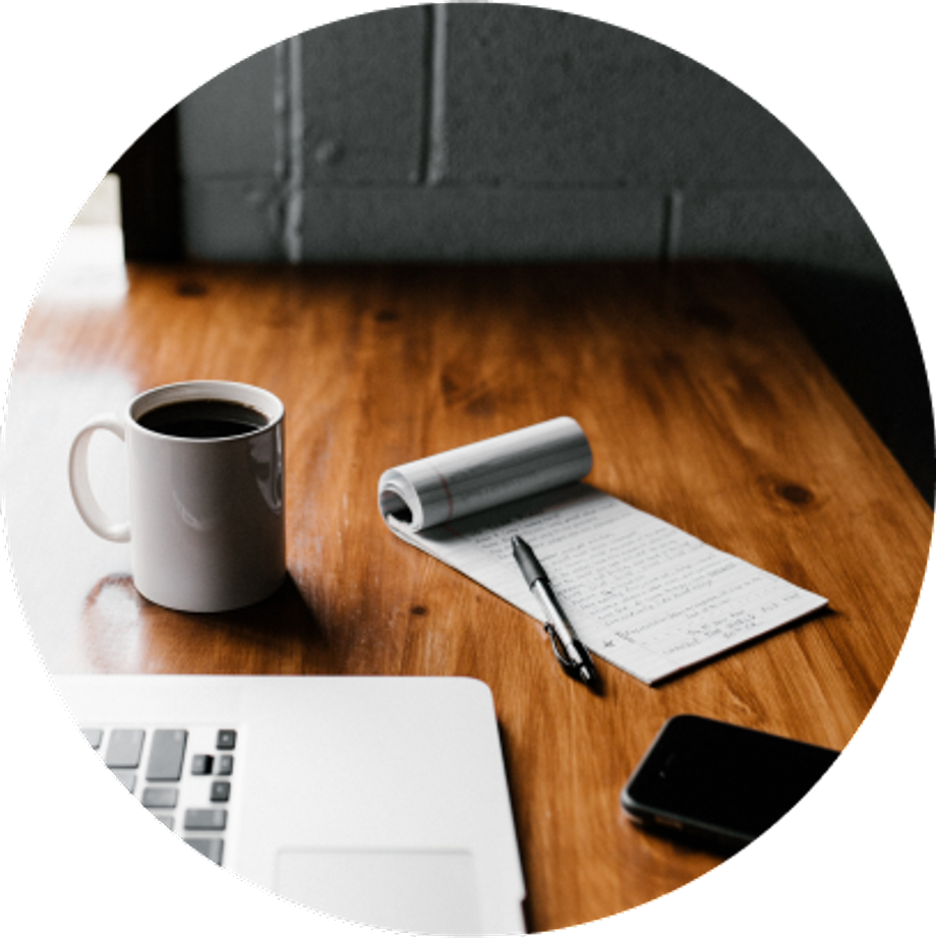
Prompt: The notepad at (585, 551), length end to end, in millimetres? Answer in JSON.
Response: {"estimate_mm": 207}

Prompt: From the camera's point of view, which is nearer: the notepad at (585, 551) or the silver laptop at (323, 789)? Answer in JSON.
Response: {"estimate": "silver laptop"}

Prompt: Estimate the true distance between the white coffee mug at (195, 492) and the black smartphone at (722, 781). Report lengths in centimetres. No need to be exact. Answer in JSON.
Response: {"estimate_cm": 26}

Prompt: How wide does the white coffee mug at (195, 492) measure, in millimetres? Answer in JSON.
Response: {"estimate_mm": 94}

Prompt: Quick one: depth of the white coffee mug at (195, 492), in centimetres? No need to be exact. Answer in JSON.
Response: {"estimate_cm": 73}

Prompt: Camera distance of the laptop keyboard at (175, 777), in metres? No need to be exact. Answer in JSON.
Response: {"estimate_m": 0.66}

